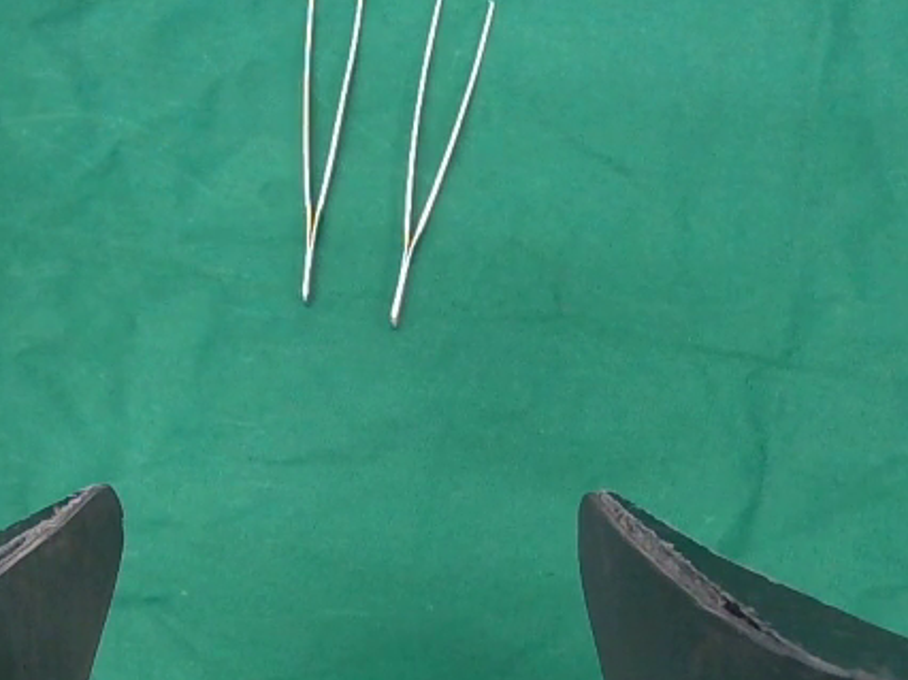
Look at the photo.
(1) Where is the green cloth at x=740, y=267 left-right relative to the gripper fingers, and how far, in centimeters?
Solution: 13.8cm right
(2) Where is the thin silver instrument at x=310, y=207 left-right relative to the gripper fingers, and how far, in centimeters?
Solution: 2.5cm left
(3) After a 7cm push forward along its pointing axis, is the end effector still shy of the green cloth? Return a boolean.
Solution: true
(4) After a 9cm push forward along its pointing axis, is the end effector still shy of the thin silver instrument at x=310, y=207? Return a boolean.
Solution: true
